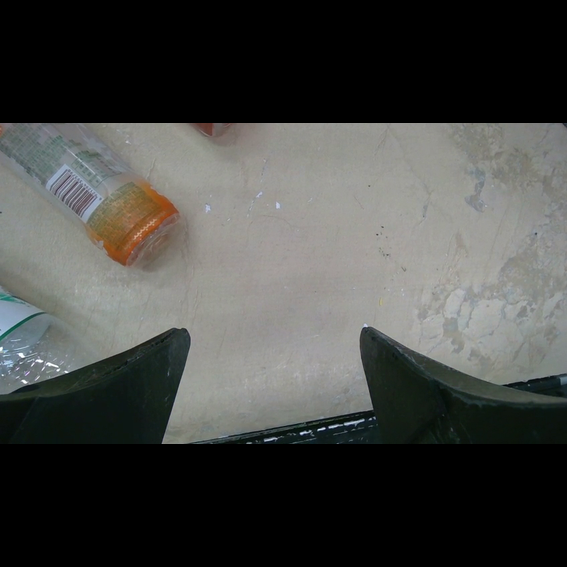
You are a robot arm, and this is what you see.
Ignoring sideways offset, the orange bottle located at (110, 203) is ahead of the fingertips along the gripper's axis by 9.6 centimetres.
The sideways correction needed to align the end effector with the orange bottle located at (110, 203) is 11.7 centimetres to the left.
